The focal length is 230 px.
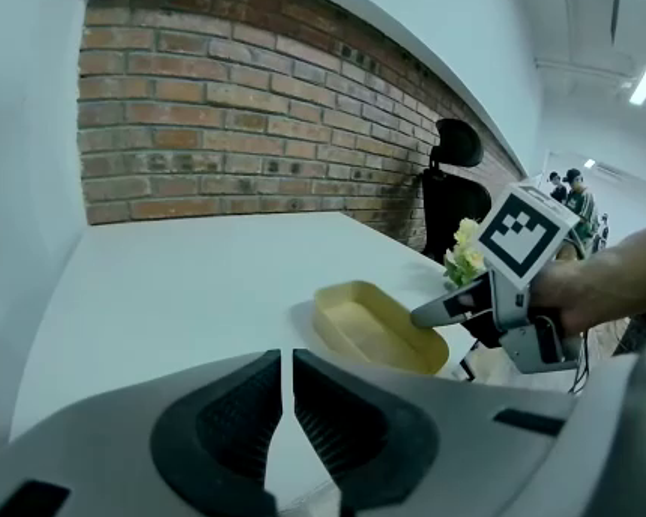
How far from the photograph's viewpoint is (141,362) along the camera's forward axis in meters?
0.187

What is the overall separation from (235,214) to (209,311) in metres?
0.407

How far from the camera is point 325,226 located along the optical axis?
0.688 meters

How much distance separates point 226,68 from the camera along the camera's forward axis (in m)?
0.415

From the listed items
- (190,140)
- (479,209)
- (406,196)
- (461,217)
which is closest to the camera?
(190,140)

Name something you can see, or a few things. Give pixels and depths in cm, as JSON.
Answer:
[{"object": "container", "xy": [377, 328], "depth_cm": 33.3}]

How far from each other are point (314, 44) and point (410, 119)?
581 mm

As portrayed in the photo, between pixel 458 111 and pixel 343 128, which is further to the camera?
pixel 458 111

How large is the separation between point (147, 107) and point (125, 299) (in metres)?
0.434

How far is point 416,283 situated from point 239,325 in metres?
0.374

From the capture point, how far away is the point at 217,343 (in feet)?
0.803

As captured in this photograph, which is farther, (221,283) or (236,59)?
(236,59)

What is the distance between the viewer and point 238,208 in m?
0.618

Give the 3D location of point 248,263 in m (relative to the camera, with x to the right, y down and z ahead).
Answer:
(-0.141, 0.011, 0.416)

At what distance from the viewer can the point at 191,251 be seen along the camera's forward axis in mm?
402

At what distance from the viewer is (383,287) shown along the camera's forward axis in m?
0.444

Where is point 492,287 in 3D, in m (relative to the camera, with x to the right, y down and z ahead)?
(0.158, 0.029, 0.193)

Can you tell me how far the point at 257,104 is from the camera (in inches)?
20.08
